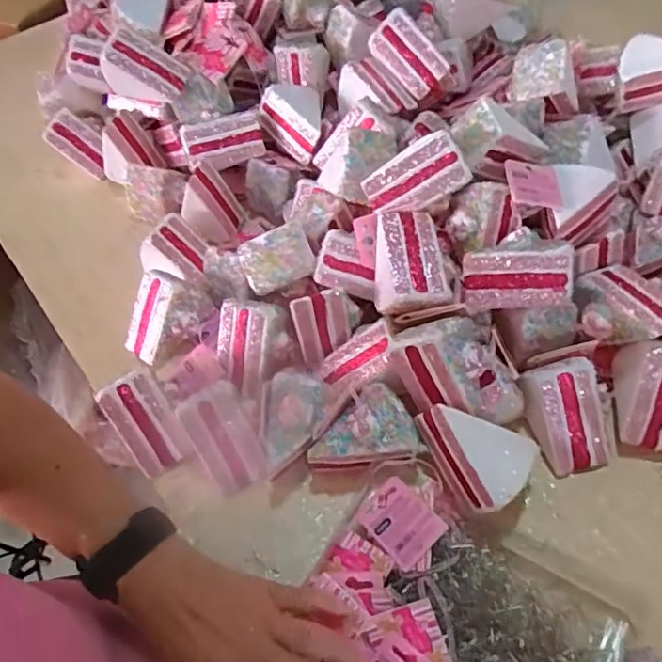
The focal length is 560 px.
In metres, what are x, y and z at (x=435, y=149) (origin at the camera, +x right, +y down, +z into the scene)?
(0.096, -0.165, 0.515)

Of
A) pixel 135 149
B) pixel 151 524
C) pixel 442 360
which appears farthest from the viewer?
pixel 135 149

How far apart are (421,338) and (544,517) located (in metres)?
0.18

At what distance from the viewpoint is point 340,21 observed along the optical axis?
0.69m

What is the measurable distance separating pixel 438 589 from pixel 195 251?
42.6 cm

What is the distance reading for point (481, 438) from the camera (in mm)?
439

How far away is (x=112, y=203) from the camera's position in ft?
2.59

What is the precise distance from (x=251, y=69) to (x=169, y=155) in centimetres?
15.3

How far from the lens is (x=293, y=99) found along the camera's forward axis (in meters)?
0.69

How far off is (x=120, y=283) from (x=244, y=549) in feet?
1.23

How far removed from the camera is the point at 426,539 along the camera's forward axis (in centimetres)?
42.7

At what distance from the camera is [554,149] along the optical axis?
0.59 metres

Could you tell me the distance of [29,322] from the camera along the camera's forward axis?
111.1cm

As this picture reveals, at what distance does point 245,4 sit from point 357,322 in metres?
0.48

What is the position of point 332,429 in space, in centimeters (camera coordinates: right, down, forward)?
(0.1, 8.2, 47.3)

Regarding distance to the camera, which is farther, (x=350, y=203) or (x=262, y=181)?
(x=262, y=181)

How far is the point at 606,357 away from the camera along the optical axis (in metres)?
0.54

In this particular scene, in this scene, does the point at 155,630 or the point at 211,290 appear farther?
the point at 211,290

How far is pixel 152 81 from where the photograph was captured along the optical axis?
673 mm

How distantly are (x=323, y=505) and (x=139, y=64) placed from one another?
544mm

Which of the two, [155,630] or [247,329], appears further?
[247,329]

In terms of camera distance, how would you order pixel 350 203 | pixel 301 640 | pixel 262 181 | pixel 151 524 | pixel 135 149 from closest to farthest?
1. pixel 301 640
2. pixel 151 524
3. pixel 350 203
4. pixel 262 181
5. pixel 135 149

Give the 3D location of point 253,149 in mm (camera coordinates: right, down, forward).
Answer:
(-93, -217, 676)
